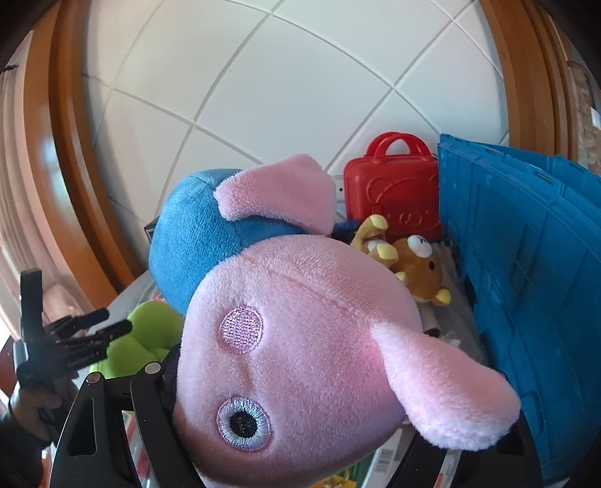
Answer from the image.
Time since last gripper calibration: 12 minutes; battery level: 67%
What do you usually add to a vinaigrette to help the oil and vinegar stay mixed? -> Mustard
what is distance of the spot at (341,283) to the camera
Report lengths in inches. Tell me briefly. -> The spot at (341,283) sits about 2.7 inches away.
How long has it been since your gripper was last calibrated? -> My gripper was last calibrated 12 minutes ago.
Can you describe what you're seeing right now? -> I see a plush toy held up close in front of me, with more soft toys, a small carrying case and a large plastic crate behind it, against a tiled wall.
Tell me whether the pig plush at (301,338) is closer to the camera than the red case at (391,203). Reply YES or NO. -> YES
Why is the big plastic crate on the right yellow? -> It's blue, not yellow.
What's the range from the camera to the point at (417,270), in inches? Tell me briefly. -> 12.3 inches, roughly.
